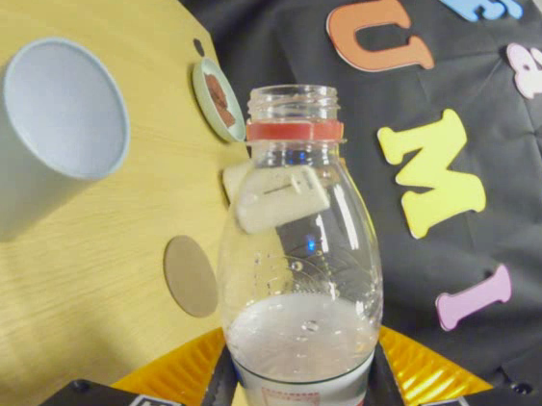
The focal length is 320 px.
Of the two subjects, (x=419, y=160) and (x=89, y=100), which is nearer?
(x=89, y=100)

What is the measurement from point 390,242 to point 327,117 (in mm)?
809

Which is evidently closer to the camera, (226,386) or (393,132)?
(226,386)

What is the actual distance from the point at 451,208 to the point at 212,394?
0.906m

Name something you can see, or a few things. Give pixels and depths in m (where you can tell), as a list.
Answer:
- table [61, 301]: 0.195 m
- bottle [299, 273]: 0.095 m
- small round dish [216, 101]: 0.649 m
- pale cup [23, 138]
- round tan coaster [190, 274]: 0.380 m

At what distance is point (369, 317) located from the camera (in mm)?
99

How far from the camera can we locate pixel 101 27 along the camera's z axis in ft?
1.200

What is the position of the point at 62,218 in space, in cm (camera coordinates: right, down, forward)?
(-18.4, 1.5, 23.3)

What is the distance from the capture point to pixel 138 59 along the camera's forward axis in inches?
18.12

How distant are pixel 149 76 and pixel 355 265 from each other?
0.532m

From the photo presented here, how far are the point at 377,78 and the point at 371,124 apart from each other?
0.172 meters

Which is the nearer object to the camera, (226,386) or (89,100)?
(226,386)

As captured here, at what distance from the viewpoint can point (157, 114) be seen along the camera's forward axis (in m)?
0.468

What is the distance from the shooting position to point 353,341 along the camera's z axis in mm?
95

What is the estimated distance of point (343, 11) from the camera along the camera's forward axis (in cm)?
82.5

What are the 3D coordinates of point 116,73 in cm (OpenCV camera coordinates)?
(-23.0, -21.5, 38.5)

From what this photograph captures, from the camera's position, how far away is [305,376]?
93 mm

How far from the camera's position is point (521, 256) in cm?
79.2
